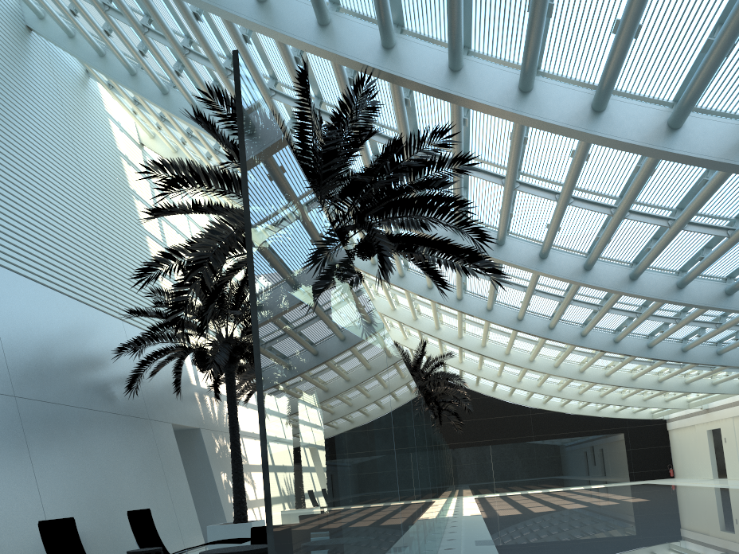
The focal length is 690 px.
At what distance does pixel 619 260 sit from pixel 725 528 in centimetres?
591

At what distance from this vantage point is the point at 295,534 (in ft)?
6.96

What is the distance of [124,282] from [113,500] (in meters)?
6.60

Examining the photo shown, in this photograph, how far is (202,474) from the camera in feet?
61.8

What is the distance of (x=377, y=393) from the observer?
496 centimetres

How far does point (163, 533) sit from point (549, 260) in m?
10.2

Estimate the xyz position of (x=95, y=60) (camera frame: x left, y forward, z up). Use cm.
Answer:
(654, 1790, 506)

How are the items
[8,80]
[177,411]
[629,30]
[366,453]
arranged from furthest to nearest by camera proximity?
[177,411] > [8,80] > [629,30] > [366,453]

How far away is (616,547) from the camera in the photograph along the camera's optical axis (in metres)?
10.1

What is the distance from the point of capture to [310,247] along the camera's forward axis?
3.06m

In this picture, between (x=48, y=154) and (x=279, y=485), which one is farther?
(x=48, y=154)

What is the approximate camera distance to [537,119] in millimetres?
9420

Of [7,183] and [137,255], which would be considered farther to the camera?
[137,255]

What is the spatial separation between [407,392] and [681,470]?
1283 inches

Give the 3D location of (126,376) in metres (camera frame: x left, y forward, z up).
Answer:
(5.60, 15.87, -2.28)

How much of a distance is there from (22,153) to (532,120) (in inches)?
437

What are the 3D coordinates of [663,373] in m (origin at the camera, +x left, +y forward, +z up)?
(-11.17, 26.09, -3.63)

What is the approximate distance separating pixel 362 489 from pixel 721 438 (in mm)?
38711

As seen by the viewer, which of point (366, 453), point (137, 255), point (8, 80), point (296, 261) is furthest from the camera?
point (137, 255)

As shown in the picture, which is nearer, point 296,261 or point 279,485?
point 279,485

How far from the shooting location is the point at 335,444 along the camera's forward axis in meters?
3.03

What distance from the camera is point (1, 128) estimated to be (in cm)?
1490

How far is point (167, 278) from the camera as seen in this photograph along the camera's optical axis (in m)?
21.5
